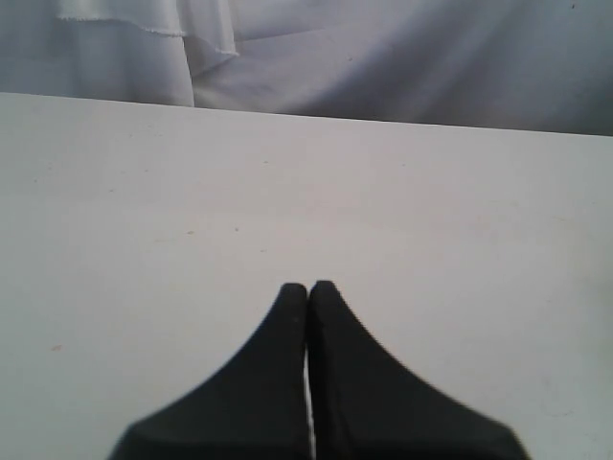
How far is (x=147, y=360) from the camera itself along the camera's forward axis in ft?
1.05

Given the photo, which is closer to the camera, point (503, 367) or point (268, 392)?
point (268, 392)

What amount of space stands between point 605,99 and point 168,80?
76.6cm

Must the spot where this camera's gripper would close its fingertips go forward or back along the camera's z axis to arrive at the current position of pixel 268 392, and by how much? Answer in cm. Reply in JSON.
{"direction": "back", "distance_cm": 5.2}

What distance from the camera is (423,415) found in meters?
0.06

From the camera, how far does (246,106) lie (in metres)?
0.91

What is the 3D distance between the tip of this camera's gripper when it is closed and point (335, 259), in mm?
297

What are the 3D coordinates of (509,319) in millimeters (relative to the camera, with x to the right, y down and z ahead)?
(157, 85, 365)

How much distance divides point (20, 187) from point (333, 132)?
0.37 metres

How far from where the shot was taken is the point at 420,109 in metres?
0.88

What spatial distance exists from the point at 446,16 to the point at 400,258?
53.2 centimetres

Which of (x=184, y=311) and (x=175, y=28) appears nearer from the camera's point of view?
(x=184, y=311)

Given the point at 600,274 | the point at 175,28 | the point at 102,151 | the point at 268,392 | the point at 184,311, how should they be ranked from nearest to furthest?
the point at 268,392
the point at 184,311
the point at 600,274
the point at 102,151
the point at 175,28

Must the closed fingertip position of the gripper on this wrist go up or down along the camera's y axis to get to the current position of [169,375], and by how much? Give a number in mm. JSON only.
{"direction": "down", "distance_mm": 77}

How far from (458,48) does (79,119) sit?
612 mm

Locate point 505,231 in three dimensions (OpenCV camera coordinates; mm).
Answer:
(195, 22, 462)

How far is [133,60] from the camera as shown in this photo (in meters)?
0.83

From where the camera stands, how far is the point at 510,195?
520 mm

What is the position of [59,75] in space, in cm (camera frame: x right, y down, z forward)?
(-44.2, -24.1, 85.9)

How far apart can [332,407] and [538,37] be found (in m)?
0.88

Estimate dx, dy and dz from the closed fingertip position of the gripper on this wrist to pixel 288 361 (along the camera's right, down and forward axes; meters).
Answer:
(-0.004, -0.007, -0.041)

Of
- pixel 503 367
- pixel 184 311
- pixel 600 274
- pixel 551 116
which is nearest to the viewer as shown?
pixel 503 367

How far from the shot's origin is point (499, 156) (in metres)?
0.60

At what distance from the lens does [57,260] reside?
401 millimetres

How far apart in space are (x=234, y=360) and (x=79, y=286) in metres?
0.34

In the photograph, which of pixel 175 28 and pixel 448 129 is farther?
pixel 175 28

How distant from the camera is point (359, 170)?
55.4 centimetres
